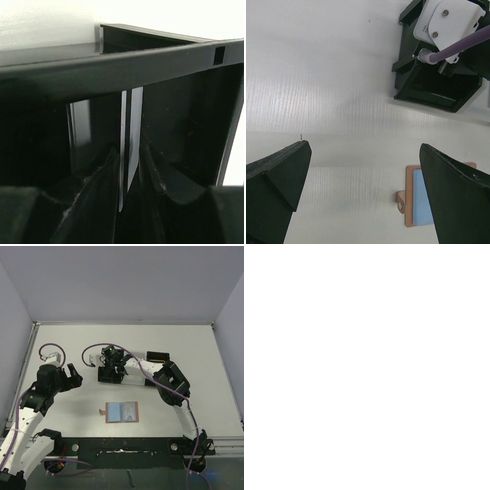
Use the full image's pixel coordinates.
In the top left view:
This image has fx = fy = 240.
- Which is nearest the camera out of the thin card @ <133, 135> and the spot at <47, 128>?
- the spot at <47, 128>
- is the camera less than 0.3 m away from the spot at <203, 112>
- yes
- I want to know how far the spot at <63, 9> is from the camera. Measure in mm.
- 125 mm
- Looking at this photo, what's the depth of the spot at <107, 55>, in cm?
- 6.4 cm
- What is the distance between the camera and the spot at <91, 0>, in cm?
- 13.2 cm
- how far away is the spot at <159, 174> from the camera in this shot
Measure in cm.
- 8.8 cm
